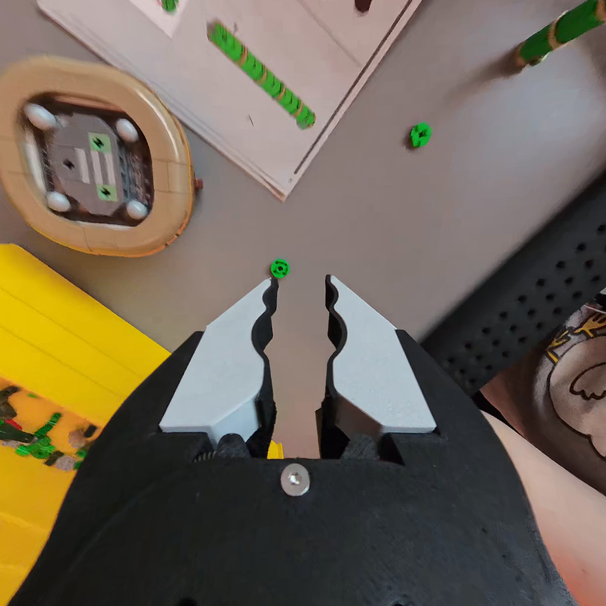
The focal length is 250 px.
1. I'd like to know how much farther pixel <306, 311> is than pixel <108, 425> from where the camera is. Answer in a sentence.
The distance from the camera to pixel <306, 311> minus the distance to pixel <108, 425> comes out to 7.0 inches.
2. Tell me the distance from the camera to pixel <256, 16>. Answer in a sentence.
Pixel <256, 16> lies at roughly 6.3 inches from the camera.
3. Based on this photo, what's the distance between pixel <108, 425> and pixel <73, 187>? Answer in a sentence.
A string stretched from pixel <108, 425> to pixel <73, 187> would measure 5.6 inches.
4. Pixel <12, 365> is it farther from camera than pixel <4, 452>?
no
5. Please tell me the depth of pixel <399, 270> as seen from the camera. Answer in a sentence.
The range from the camera to pixel <399, 270> is 9.4 inches.
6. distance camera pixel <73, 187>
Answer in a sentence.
The range from the camera to pixel <73, 187> is 5.4 inches.
